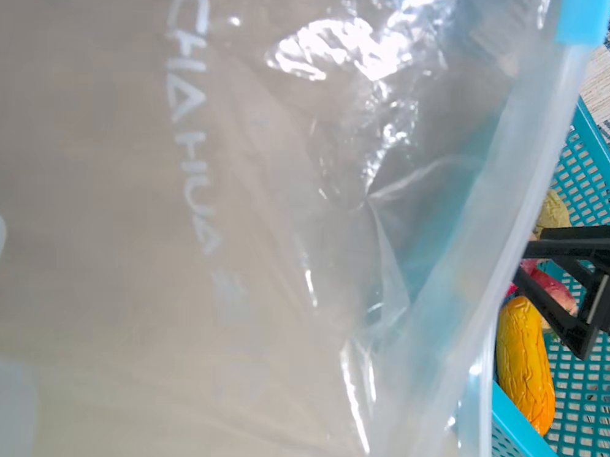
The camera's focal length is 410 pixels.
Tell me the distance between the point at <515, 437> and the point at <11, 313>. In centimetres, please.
A straight line from the point at <515, 437> to the point at <11, 313> would be 24.2 centimetres long.

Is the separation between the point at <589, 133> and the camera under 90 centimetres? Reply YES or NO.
YES.

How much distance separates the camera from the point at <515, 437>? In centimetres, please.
The range from the camera to the point at <515, 437> is 18.7 centimetres.

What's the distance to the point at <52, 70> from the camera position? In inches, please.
In this image, the depth of the point at <52, 70> is roughly 9.9 inches.

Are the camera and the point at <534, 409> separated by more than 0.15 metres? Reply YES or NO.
YES.

